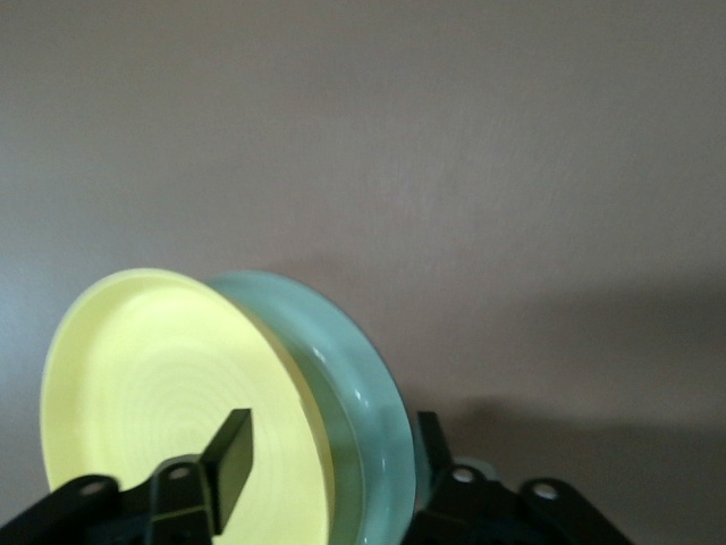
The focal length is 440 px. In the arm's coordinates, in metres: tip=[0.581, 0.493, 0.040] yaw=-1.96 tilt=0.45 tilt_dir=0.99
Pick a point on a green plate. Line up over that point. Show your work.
Green plate: at (353, 397)
Spot straight below the gripper: (380, 401)
Offset right in the image ≈ -0.012 m
Offset up in the image ≈ 0.002 m
Image right, in the arm's axes = (cos(yaw), sin(yaw)) = (cos(-1.96), sin(-1.96)) = (-0.379, -0.925)
Image up, in the arm's axes = (-sin(yaw), cos(yaw)) = (0.925, -0.379)
Move = offset right × image right + offset up × image up = -0.012 × (-0.379, -0.925) + 0.002 × (0.925, -0.379) = (0.006, 0.010) m
New position = tip + move = (0.581, 0.493) + (0.006, 0.010) = (0.587, 0.503) m
Length of the move = √(0.006² + 0.010²) = 0.012 m
Already lined up (within 0.02 m)? 0.012 < 0.02, so yes
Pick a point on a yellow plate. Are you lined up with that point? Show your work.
Yellow plate: at (170, 397)
Spot straight below the gripper: (380, 401)
Offset right in the image ≈ -0.117 m
Offset up in the image ≈ -0.008 m
Image right, in the arm's axes = (cos(yaw), sin(yaw)) = (cos(-1.96), sin(-1.96)) = (-0.379, -0.925)
Image up, in the arm's axes = (-sin(yaw), cos(yaw)) = (0.925, -0.379)
Move = offset right × image right + offset up × image up = -0.117 × (-0.379, -0.925) + (-0.008) × (0.925, -0.379) = (0.037, 0.111) m
New position = tip + move = (0.581, 0.493) + (0.037, 0.111) = (0.618, 0.604) m
Length of the move = √(0.037² + 0.111²) = 0.117 m
Lined up (within 0.02 m)? 0.117 ≥ 0.02, so no
